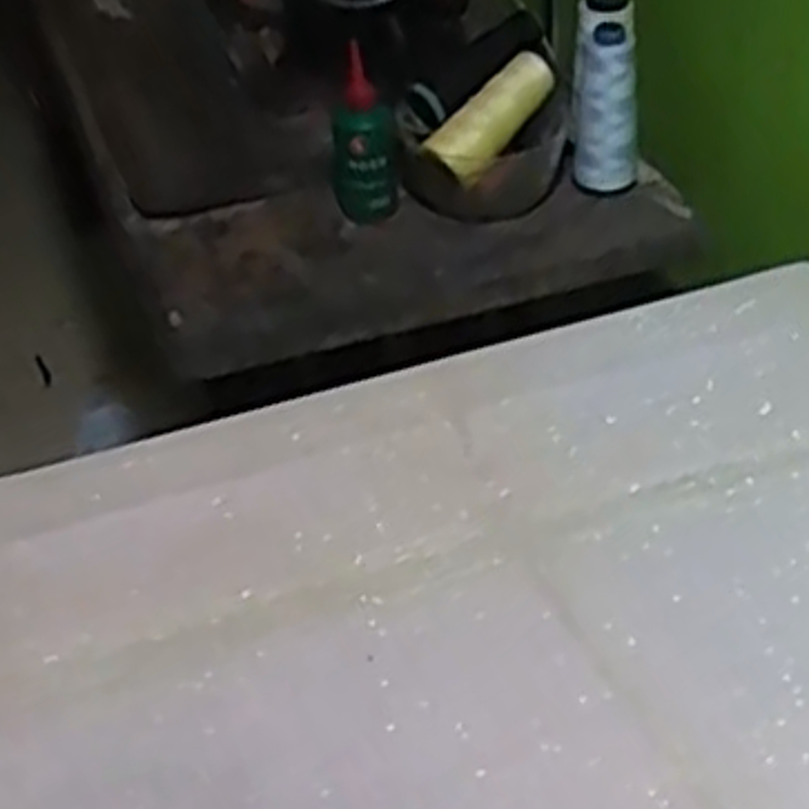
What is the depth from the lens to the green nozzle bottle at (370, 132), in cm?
90.5
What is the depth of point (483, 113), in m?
0.909
